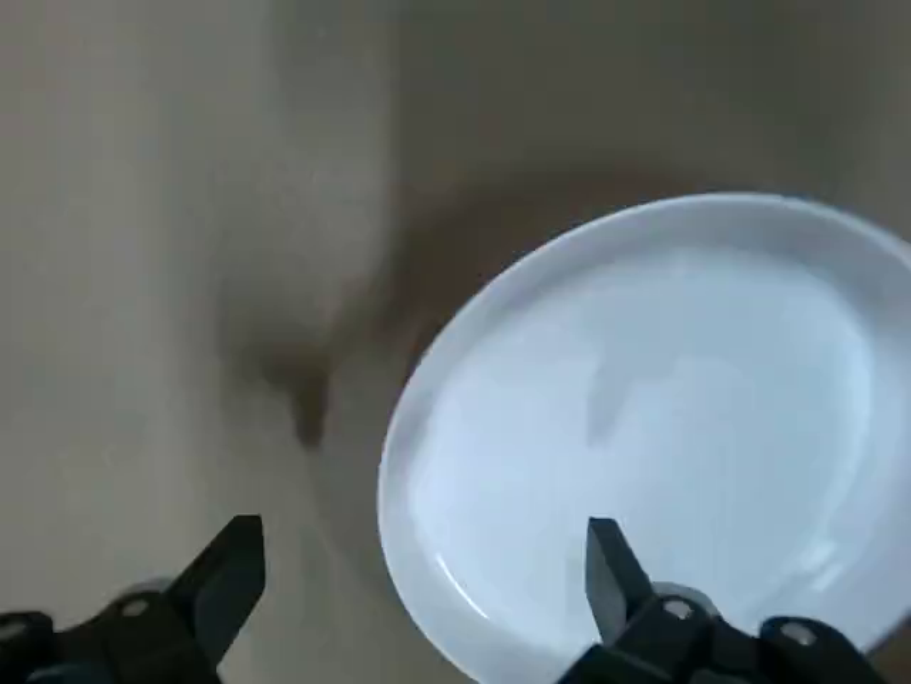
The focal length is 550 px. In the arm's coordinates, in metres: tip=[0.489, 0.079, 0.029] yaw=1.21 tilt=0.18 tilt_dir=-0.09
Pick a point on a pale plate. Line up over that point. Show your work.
Pale plate: pixel (688, 371)
Spot straight below the gripper: (430, 484)
Gap right in the image ≈ 0.084 m
Gap up in the image ≈ 0.036 m
Image right, in the arm's axes = (cos(yaw), sin(yaw)) = (cos(1.21), sin(1.21)) = (0.353, 0.936)
Image up, in the arm's axes = (-sin(yaw), cos(yaw)) = (-0.936, 0.353)
Move = gap right × image right + gap up × image up = 0.084 × (0.353, 0.936) + 0.036 × (-0.936, 0.353) = (-0.004, 0.091) m
New position = tip + move = (0.489, 0.079) + (-0.004, 0.091) = (0.485, 0.170) m
Length of the move = √((-0.004)² + 0.091²) = 0.091 m
Lined up before the move (within 0.02 m)? 0.091 ≥ 0.02, so no
